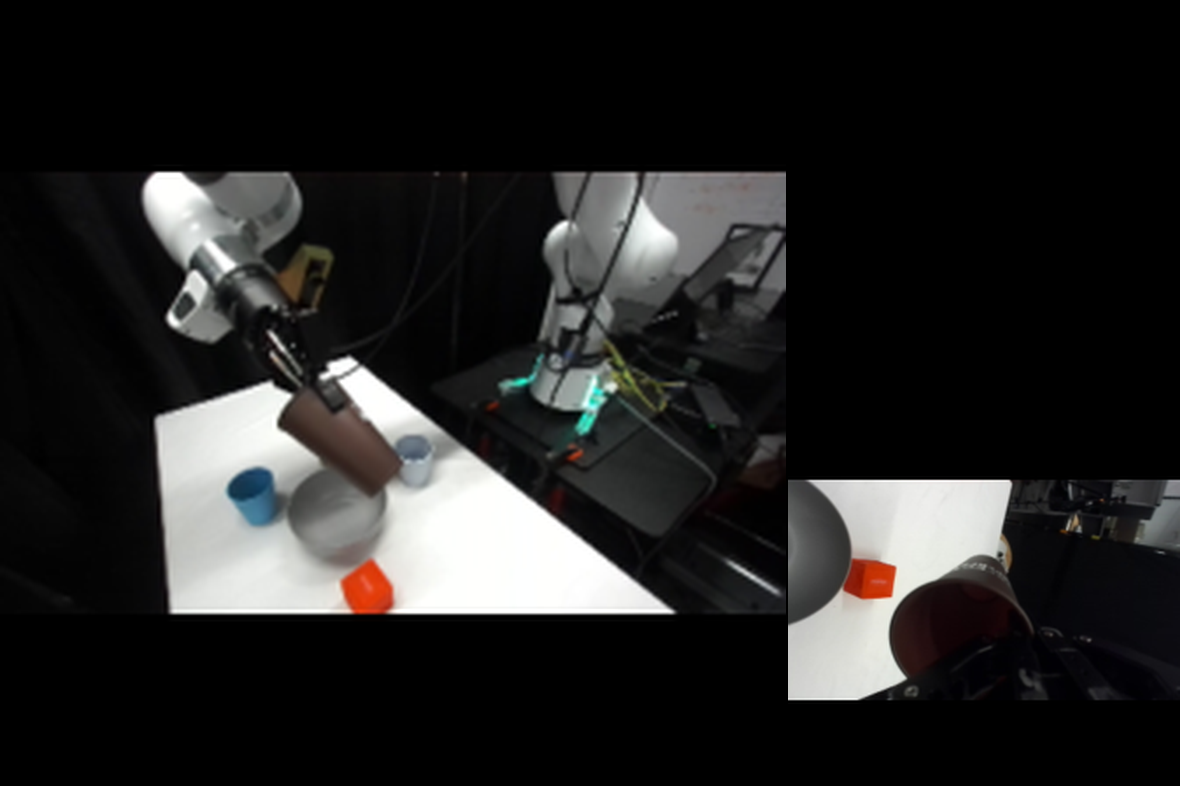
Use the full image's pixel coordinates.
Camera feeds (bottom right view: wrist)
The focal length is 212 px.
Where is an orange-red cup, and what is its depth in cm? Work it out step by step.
Position in the image: (869, 578)
Opposite edges: (867, 600), (872, 561)
Size in pixels = sqrt((872 - 867)^2 + (600 - 561)^2) = 39 px
True size: about 6.1 cm
Distance from the camera = focal length * true size / size in pixels = 212 * 6.1 / 39 = 33.2 cm
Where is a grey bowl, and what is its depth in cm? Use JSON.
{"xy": [808, 552], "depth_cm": 28.1}
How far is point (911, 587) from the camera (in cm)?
46.7
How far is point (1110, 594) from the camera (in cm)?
111.3
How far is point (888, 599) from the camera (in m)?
0.425
